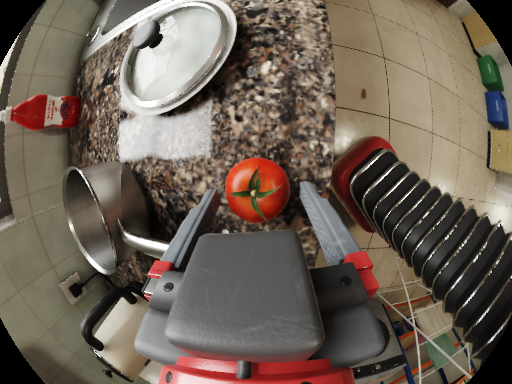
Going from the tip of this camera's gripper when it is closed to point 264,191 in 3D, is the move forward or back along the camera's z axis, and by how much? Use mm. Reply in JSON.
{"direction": "back", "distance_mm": 19}

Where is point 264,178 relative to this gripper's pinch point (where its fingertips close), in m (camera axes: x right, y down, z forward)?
(0.004, -0.012, -0.021)

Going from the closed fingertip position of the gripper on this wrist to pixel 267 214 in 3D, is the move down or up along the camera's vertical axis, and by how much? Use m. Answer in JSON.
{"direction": "down", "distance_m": 0.020}

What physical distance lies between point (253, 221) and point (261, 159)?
0.193ft

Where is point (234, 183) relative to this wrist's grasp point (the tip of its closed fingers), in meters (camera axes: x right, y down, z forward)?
(-0.022, -0.008, -0.015)

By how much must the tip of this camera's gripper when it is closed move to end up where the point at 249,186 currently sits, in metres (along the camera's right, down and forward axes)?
(-0.009, -0.006, -0.018)

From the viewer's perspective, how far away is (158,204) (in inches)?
9.11

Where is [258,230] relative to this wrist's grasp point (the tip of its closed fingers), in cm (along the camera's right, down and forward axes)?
(0.0, 4.8, 4.6)

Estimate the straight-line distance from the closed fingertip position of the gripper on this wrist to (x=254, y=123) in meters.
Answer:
0.079

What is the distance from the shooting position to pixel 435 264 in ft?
0.939

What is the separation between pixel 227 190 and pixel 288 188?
5.8 cm

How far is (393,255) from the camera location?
996mm

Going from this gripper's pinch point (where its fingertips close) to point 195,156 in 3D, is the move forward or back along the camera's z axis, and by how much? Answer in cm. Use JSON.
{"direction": "forward", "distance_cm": 3.4}

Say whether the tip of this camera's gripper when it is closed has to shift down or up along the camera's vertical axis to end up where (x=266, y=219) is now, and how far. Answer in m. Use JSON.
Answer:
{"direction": "down", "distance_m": 0.023}

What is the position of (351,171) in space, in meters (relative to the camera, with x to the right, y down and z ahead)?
(0.497, -0.107, 0.796)

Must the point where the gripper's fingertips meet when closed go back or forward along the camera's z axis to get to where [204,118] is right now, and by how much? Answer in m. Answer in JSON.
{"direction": "forward", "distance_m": 0.020}

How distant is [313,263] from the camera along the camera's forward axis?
0.704 feet

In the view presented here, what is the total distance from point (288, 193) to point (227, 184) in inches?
2.31

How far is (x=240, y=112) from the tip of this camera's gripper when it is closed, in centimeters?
9.5

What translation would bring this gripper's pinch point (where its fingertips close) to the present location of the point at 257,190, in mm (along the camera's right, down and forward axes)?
(-2, -2, -16)
